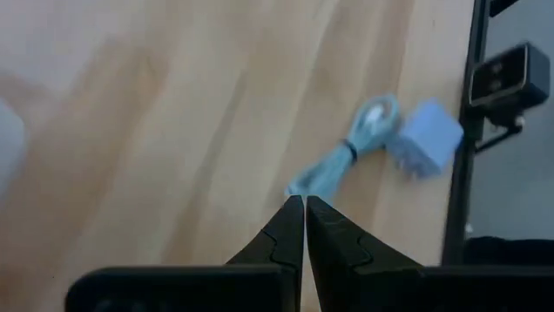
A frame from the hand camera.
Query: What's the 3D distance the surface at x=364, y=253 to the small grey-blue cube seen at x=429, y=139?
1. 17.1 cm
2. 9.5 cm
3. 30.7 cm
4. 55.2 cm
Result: 1
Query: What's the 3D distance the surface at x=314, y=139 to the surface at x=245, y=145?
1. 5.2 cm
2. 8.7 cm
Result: 1
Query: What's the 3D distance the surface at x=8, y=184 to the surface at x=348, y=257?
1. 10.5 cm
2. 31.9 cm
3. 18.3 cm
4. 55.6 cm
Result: 3
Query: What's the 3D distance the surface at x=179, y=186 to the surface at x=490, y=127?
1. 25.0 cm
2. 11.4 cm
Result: 1
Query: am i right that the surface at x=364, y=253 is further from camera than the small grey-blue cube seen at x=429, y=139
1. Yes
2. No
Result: 2
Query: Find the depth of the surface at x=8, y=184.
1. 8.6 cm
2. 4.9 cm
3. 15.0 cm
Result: 3
